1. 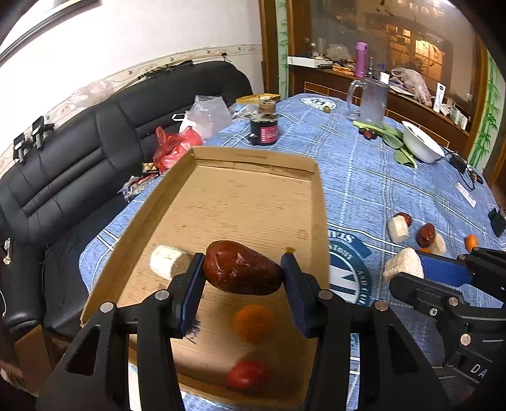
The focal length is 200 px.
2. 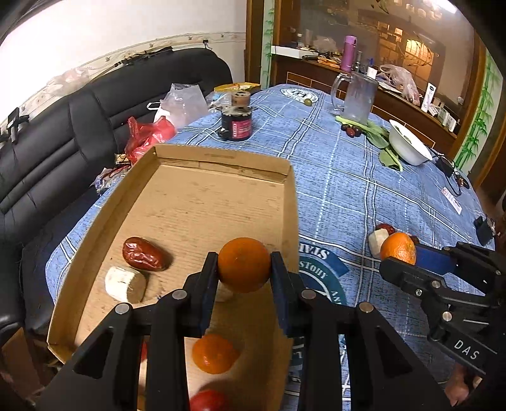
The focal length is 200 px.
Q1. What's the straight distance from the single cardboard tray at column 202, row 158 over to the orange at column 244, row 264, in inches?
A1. 7.8

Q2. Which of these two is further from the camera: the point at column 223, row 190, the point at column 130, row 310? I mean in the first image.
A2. point at column 223, row 190

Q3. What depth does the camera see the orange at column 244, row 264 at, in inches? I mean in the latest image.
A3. 4.0

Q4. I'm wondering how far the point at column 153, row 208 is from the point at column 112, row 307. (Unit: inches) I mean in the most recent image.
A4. 5.1

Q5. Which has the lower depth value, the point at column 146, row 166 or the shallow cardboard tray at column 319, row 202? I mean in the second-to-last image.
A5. shallow cardboard tray at column 319, row 202

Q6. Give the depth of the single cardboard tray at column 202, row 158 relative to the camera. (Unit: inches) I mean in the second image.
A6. 10.4

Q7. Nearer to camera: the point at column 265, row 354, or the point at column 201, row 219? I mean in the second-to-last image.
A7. point at column 265, row 354

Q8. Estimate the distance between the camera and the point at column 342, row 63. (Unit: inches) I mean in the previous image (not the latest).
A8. 34.9

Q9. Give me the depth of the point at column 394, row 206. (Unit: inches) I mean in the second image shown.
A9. 10.0

